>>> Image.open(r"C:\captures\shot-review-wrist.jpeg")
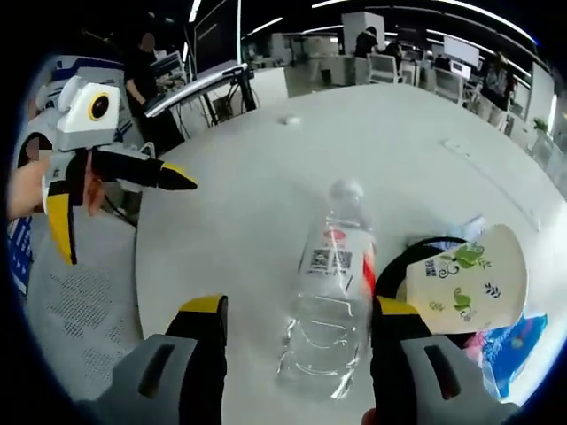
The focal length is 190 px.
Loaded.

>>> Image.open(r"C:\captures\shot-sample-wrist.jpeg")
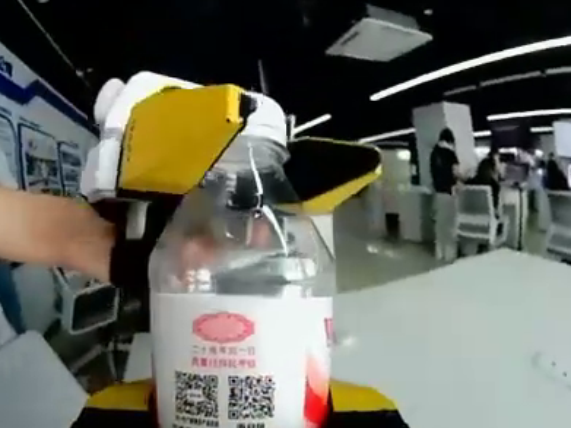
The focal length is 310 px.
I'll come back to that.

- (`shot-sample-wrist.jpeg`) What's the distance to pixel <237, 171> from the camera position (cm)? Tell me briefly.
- Depth: 9.0 centimetres.
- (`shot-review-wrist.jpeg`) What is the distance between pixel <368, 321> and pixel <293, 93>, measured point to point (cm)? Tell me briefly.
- Somewhere around 385.7 centimetres.
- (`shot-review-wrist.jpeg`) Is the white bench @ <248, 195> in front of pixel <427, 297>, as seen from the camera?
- No.
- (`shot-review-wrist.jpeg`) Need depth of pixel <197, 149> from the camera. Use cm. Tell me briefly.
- Close to 37.5 centimetres.
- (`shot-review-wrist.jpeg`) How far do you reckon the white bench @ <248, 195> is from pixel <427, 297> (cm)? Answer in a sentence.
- My estimate is 22.3 centimetres.
